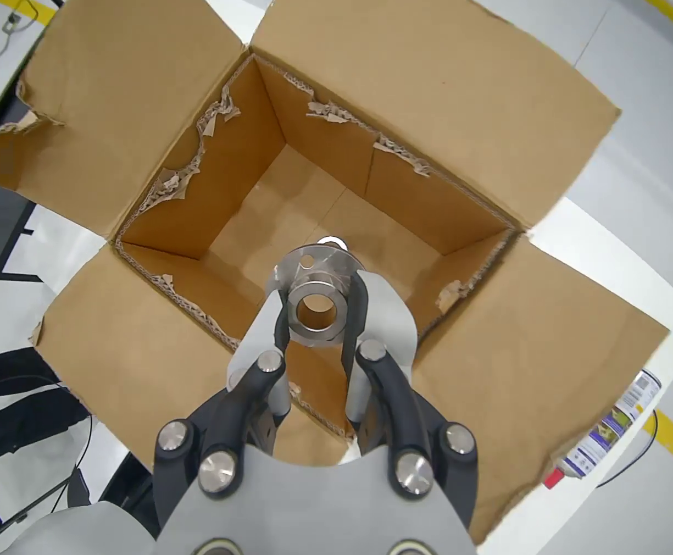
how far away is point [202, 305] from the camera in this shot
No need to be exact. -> 27 centimeters
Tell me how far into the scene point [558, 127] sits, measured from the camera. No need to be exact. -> 21 centimeters
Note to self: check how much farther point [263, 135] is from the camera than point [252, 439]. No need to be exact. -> 27 centimeters
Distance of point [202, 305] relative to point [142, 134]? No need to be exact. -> 17 centimeters
